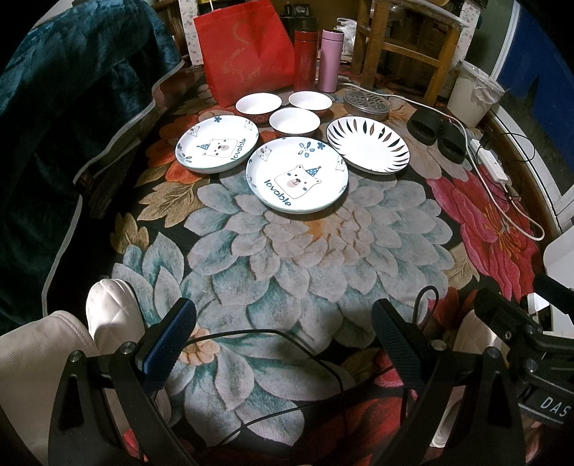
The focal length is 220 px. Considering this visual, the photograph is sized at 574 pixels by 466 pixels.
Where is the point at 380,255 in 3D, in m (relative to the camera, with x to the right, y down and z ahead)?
(0.158, 0.027, 0.346)

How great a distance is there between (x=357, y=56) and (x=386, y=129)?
486 mm

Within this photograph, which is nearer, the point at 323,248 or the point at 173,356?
the point at 173,356

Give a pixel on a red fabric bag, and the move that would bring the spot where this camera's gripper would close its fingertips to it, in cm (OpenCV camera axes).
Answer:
(248, 50), offset (-9.6, -51.3, 27.2)

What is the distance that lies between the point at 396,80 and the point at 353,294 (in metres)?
0.963

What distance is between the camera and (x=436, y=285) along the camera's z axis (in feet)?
1.041

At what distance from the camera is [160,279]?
1.067 ft

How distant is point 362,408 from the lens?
239mm

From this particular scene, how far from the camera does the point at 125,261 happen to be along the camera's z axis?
33.6 cm

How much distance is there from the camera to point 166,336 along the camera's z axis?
0.079 metres

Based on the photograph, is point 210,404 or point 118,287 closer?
point 210,404

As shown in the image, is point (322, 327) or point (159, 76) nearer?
point (322, 327)

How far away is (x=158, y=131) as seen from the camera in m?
0.504

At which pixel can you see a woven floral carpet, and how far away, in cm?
(287, 251), 35.0 cm

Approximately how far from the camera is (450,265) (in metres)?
0.333

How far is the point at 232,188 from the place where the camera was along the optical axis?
40.6 centimetres

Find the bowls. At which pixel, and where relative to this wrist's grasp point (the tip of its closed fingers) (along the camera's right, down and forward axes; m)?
(295, 121), offset (0.023, -0.309, 0.332)

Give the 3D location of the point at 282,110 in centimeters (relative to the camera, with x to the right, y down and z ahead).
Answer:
(-0.8, -29.7, 45.2)

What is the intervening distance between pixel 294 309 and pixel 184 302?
22.9 cm

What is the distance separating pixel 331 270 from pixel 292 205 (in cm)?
13.0
